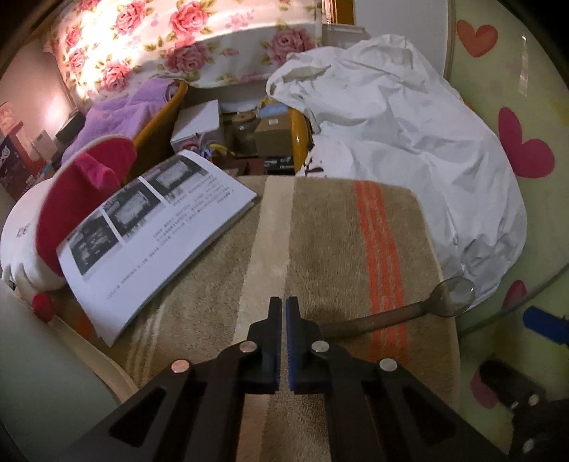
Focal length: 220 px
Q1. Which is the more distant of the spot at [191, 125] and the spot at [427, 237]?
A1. spot at [191, 125]

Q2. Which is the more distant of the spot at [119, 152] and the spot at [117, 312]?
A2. spot at [119, 152]

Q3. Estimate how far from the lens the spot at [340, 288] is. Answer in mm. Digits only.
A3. 166

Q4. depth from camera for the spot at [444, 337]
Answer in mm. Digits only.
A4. 128

